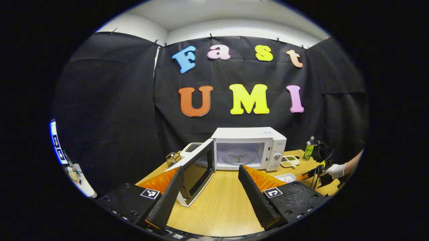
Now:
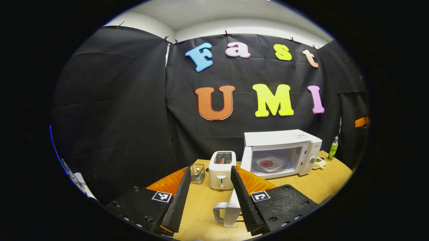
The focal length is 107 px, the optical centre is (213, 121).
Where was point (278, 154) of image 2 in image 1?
[245, 149]
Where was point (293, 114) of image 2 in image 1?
[269, 113]
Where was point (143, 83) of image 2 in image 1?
[134, 85]
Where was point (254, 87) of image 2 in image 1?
[230, 87]
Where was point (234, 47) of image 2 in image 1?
[215, 50]
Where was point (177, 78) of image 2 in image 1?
[164, 79]
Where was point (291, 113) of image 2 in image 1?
[267, 111]
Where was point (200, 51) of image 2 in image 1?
[185, 54]
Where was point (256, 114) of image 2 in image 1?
[232, 112]
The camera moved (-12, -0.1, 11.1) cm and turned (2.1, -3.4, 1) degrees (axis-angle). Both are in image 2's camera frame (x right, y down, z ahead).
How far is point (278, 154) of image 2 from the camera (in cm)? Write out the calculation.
Match in image 1: (245, 149)
Lens distortion: too large to triangulate
Depth by eye ≈ 53.8 cm
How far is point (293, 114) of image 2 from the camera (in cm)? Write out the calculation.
Match in image 1: (269, 113)
Lens distortion: too large to triangulate
Depth by eye ≈ 68.2 cm
